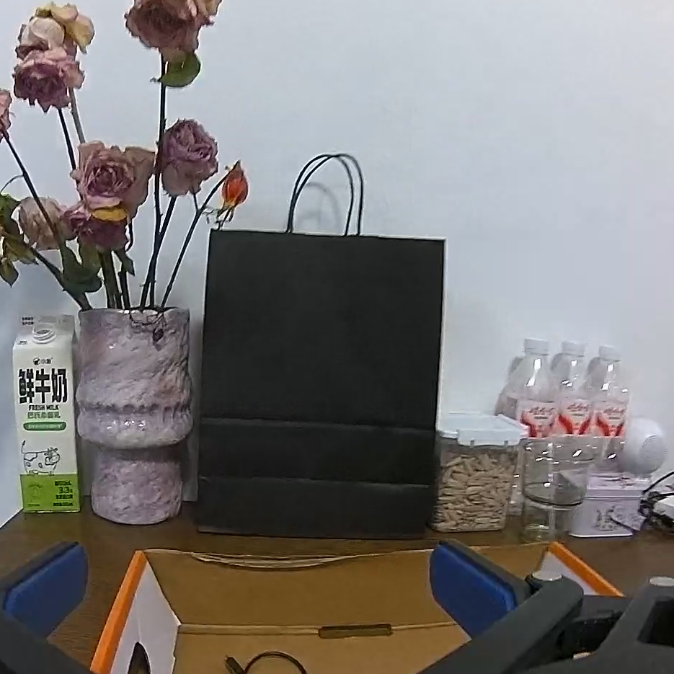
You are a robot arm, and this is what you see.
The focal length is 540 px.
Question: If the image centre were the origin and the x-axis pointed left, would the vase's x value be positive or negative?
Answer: positive

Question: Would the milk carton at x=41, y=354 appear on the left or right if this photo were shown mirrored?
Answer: right

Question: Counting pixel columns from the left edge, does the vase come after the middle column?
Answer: no

